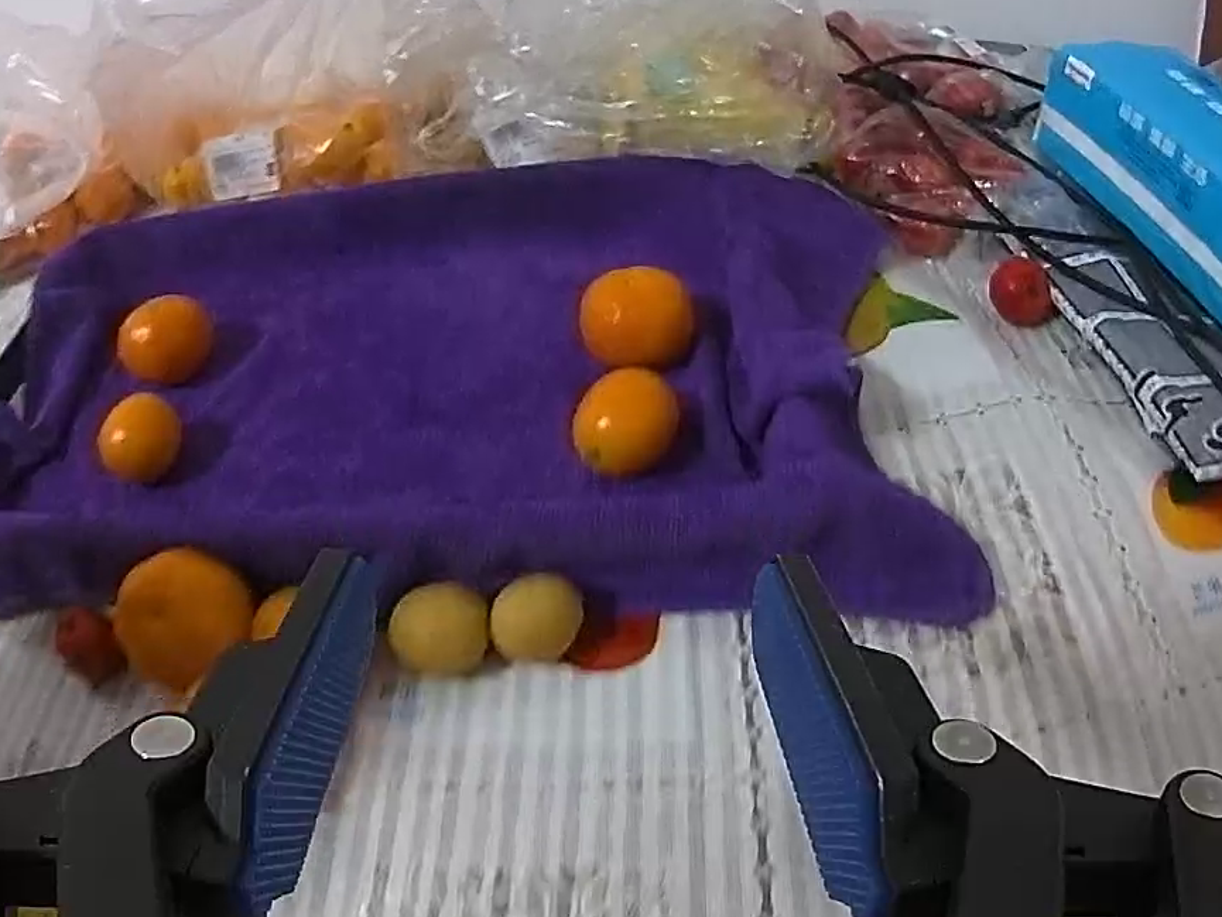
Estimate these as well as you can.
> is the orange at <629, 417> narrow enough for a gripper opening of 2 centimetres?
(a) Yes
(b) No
(b)
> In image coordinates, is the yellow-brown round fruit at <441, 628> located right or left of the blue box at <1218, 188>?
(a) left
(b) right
(a)
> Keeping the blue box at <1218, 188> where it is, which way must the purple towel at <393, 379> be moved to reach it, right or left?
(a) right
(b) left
(a)
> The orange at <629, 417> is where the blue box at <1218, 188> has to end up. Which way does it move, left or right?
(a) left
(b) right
(a)
